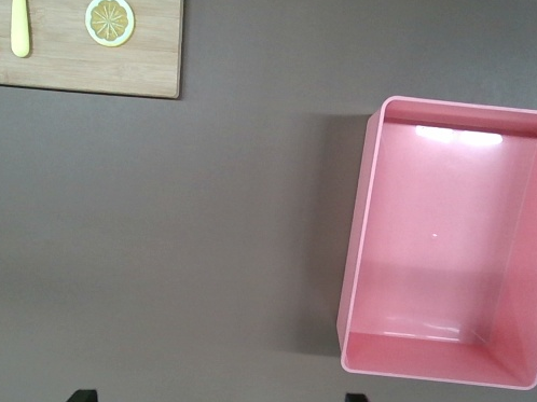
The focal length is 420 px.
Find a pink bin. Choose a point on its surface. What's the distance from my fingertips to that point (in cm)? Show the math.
Where the fingertips would meet: at (225, 401), depth ≈ 16.4 cm
Pink bin: at (473, 196), depth ≈ 54.9 cm
Ahead = object depth - fingertip depth = 54.9 - 16.4 = 38.5 cm
Right of the fingertips ≈ 30.4 cm
Down from the fingertips ≈ -13.0 cm
Straight-line distance = √(ahead² + right² + down²) = √(38.5² + 30.4² + (-13.0)²) = 50.7 cm
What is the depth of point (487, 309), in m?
0.583
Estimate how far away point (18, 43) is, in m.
0.509
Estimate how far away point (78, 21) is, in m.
0.507
